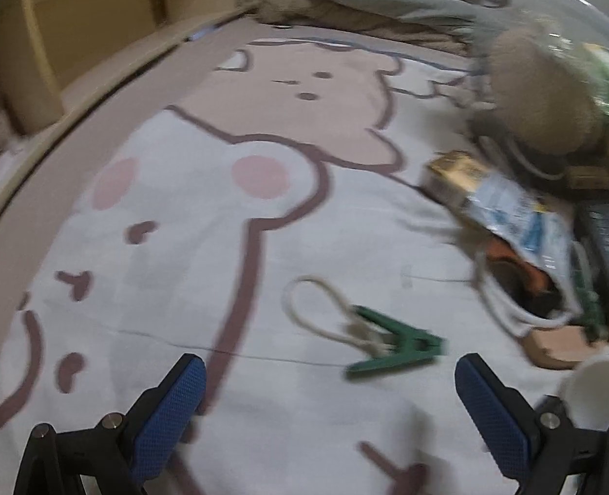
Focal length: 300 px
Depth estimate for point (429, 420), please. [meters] 0.114 meters
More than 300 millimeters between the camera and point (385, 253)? nope
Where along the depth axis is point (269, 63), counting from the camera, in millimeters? 368 millimeters
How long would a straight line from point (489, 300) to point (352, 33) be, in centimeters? 72.6 centimeters
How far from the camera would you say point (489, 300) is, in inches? 6.2 inches
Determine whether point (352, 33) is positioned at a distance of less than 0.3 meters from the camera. nope
